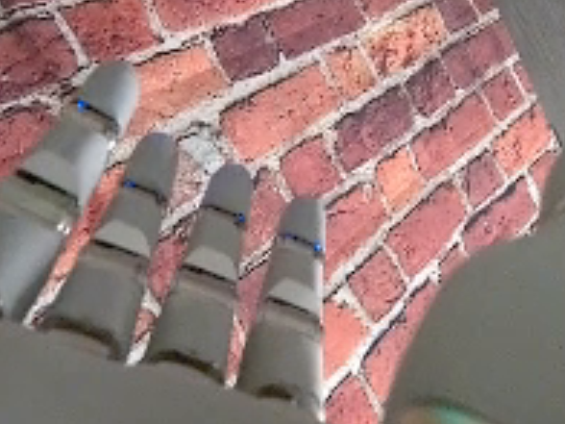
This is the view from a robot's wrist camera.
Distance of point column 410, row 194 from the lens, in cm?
I'd estimate 79.5 cm.
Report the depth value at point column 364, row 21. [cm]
The camera is 83.4 cm from point column 364, row 21.
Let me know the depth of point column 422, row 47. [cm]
89.2 cm from the camera.
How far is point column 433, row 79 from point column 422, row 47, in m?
~0.044 m
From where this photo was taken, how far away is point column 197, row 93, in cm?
Around 62.6 cm.
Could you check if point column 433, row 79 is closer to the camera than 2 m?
yes
